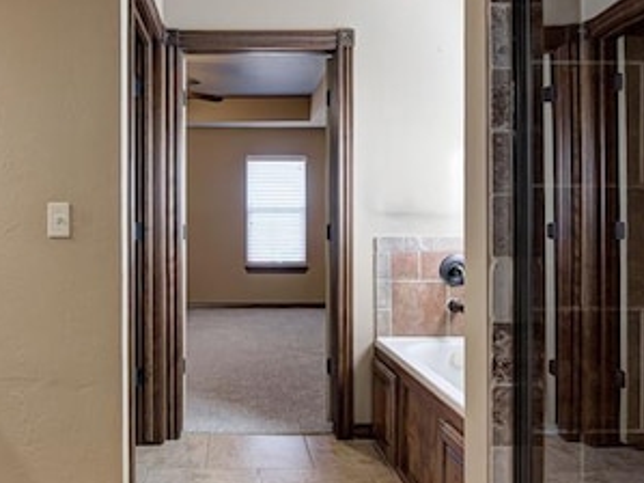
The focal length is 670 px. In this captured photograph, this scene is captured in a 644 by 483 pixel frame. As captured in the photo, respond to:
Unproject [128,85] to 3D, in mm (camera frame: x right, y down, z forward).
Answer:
(-691, -554, 2292)

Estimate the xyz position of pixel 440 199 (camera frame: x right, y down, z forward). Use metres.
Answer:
(0.60, -0.22, 3.61)

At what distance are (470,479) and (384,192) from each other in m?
1.93

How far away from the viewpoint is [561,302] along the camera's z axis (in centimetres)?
174

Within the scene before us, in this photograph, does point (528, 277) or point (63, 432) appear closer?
point (528, 277)

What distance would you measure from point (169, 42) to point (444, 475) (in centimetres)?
243

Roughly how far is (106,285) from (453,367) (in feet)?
6.20

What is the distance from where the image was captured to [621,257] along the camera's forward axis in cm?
166

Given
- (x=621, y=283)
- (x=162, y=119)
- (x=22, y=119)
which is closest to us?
(x=621, y=283)

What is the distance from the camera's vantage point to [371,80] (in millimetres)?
3562

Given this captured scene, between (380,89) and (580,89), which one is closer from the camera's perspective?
(580,89)

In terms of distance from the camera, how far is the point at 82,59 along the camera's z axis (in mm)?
2121

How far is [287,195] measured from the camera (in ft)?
30.0

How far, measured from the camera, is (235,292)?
29.8 ft

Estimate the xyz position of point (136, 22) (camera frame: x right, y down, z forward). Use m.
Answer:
(-0.79, -0.93, 2.75)

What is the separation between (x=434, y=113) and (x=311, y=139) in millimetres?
5542

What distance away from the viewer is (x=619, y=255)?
166 cm

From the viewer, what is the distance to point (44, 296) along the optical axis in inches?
83.5

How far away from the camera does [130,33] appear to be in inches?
94.1

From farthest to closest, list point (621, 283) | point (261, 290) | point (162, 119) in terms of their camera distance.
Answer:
1. point (261, 290)
2. point (162, 119)
3. point (621, 283)

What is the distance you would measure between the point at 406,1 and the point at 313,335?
161 inches

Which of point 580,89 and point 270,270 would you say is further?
point 270,270

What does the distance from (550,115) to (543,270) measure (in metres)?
0.38
